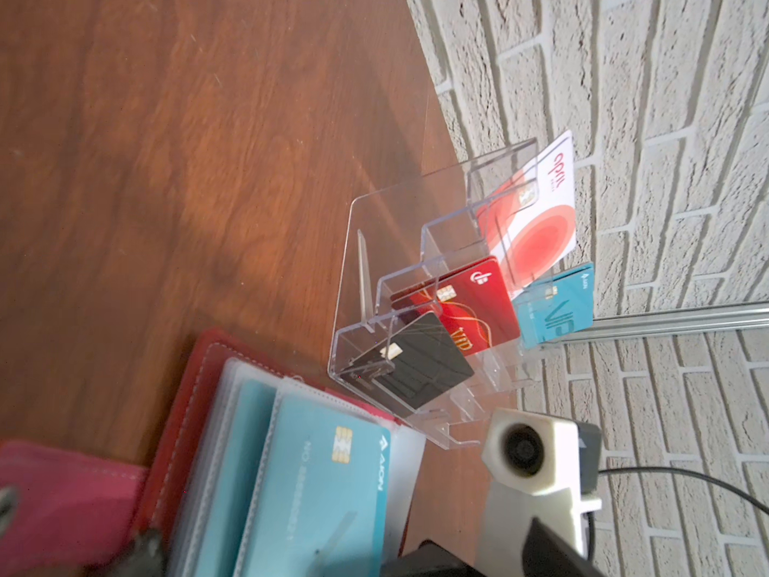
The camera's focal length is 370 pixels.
The card holder seen at (177, 436) lies to the gripper's left.
With respect to the gripper tips, the lateral displacement of the teal card seen at (318, 503) is 7 millimeters left.
The forward offset of the teal card seen at (318, 503) from the gripper's fingertips along the gripper's axis is 19 millimeters.
